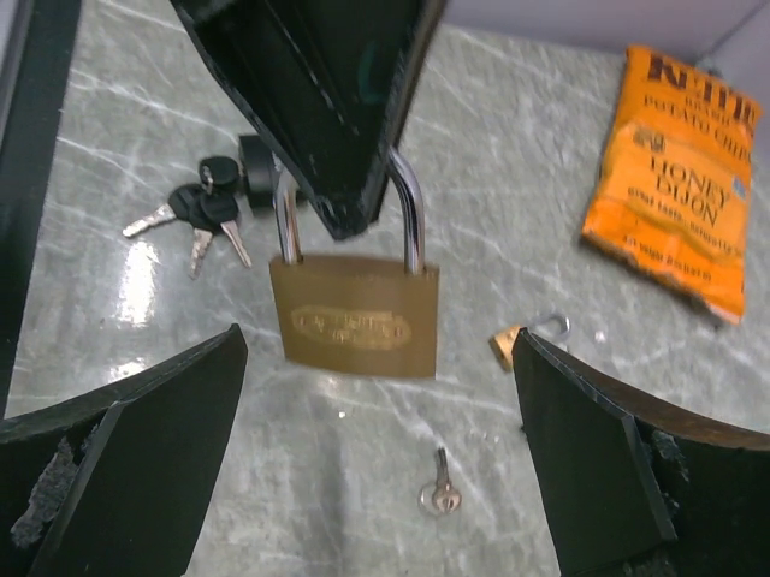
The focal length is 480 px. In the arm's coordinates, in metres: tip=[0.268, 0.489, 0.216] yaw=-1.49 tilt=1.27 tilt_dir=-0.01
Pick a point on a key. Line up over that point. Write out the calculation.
Key: at (183, 197)
Going straight down, the gripper lands at: (351, 372)
Offset right in the picture ≈ -0.104 m
Offset up in the picture ≈ 0.150 m
Picture right, in the arm's axes = (cos(yaw), sin(yaw)) = (cos(-1.49), sin(-1.49)) = (0.081, -0.997)
Picture up, in the arm's axes = (-sin(yaw), cos(yaw)) = (0.997, 0.081)
Move = offset right · picture right + offset up · picture up = -0.104 · (0.081, -0.997) + 0.150 · (0.997, 0.081) = (0.141, 0.116) m
Target = tip + move = (0.268, 0.489) + (0.141, 0.116) = (0.409, 0.605) m
Length of the move = √(0.141² + 0.116²) = 0.183 m
Lined up before moving (within 0.02 m)? 0.183 ≥ 0.02, so no
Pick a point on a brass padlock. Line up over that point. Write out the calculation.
Brass padlock: at (356, 315)
Going straight down, the gripper lands at: (351, 372)
Offset right in the picture ≈ -0.002 m
Offset up in the picture ≈ 0.018 m
Picture right, in the arm's axes = (cos(yaw), sin(yaw)) = (cos(-1.49), sin(-1.49)) = (0.081, -0.997)
Picture up, in the arm's axes = (-sin(yaw), cos(yaw)) = (0.997, 0.081)
Move = offset right · picture right + offset up · picture up = -0.002 · (0.081, -0.997) + 0.018 · (0.997, 0.081) = (0.018, 0.003) m
Target = tip + move = (0.268, 0.489) + (0.018, 0.003) = (0.286, 0.492) m
Length of the move = √(0.018² + 0.003²) = 0.018 m
Lined up before moving (within 0.02 m)? 0.018 < 0.02, so yes
